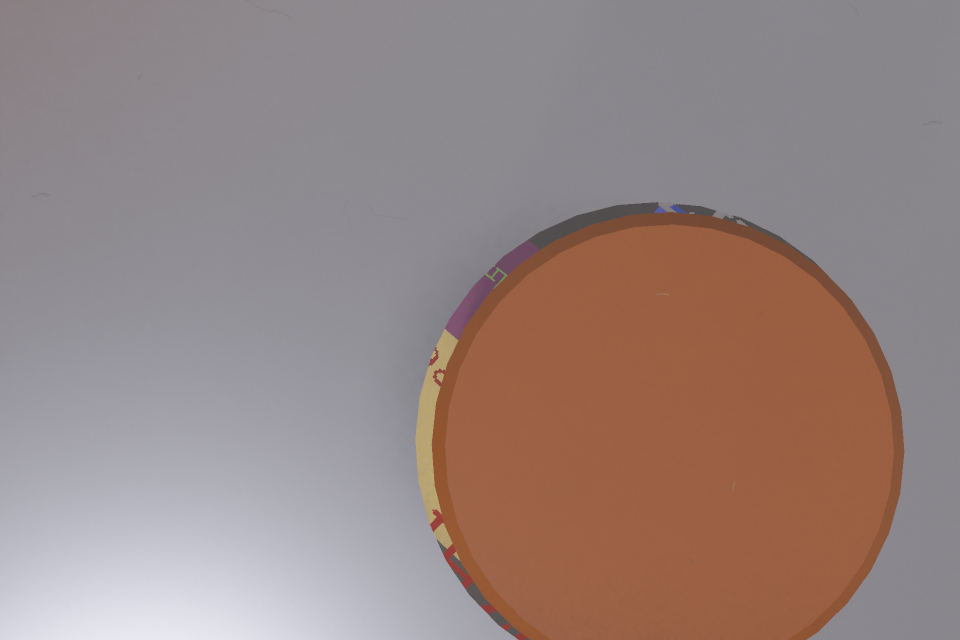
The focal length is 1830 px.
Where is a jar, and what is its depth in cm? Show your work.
Location: (659, 434)
Opposite edges: (417, 421), (901, 421)
Size in pixels = 901 - 417 = 484 px
Actual size ≈ 7.4 cm
Depth = focal length · actual size / size in pixels = 1830 · 7.4 / 484 = 28.0 cm
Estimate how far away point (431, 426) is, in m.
0.286
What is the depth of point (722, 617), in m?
0.268
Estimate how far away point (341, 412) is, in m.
0.397
